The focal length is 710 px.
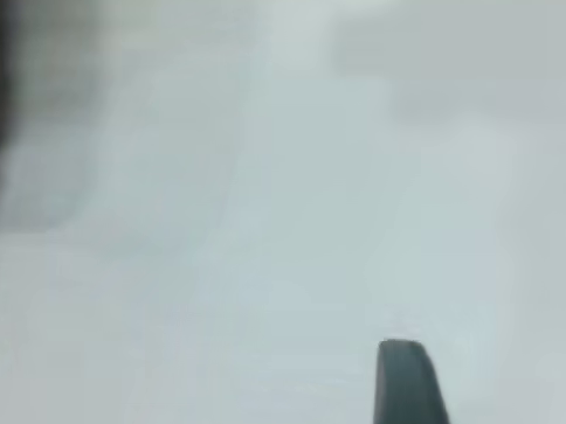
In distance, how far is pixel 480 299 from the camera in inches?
12.79

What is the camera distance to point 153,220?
1.059ft

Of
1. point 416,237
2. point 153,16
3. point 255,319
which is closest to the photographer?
point 153,16

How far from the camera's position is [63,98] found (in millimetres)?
302

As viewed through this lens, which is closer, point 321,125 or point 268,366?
point 321,125

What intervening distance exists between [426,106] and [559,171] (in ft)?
0.200

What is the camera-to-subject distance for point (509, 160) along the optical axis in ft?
0.968

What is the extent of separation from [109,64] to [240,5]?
2.39 inches

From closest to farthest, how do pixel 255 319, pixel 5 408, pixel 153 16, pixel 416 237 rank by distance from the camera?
pixel 153 16
pixel 416 237
pixel 255 319
pixel 5 408

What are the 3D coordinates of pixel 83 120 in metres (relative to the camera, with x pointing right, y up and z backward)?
(-0.086, 0.039, -0.306)

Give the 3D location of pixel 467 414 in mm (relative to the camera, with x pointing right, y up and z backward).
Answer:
(90, -99, -353)

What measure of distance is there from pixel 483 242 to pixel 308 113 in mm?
95

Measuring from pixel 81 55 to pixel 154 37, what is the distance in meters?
0.033

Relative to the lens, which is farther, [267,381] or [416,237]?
[267,381]

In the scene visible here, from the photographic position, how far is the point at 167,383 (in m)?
0.362

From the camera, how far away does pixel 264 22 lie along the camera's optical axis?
280mm

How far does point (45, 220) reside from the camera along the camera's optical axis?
0.328 metres

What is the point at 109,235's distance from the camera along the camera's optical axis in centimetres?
32.9

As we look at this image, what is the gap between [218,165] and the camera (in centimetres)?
30.8

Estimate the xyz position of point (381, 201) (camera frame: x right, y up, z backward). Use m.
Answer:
(0.043, 0.005, -0.308)

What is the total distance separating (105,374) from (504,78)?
23.7cm

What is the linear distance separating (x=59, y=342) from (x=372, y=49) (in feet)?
0.691

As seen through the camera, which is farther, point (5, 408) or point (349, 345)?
point (5, 408)
